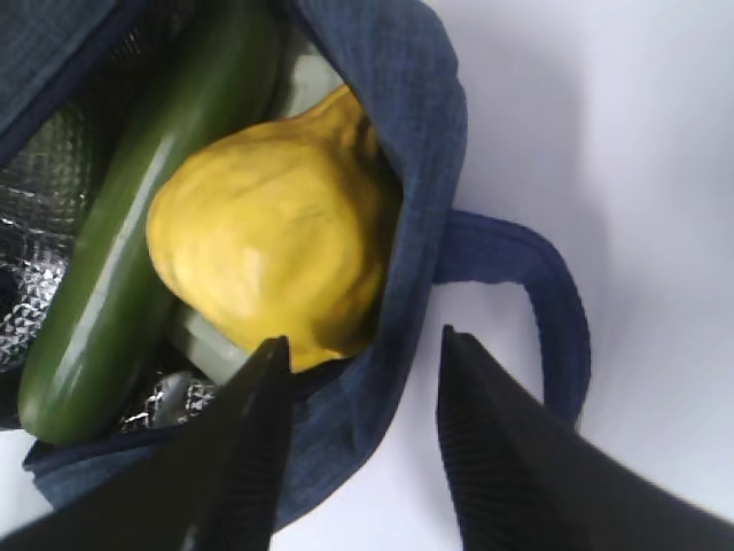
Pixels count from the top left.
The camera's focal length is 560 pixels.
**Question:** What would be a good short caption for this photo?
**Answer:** Produce in a blue fabric bag

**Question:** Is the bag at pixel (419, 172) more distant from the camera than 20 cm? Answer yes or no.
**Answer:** No.

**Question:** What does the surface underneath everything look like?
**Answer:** A plain white surface

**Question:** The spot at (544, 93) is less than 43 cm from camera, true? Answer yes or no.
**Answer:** Yes.

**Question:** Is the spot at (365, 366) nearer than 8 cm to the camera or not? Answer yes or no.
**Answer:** No.

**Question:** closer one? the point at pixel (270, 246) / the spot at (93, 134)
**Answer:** The point at pixel (270, 246).

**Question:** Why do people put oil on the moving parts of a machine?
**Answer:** Oil reduces friction, so the parts move smoothly and wear out more slowly.

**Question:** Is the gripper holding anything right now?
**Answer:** No, its dark fingers are open with nothing gripped between them.

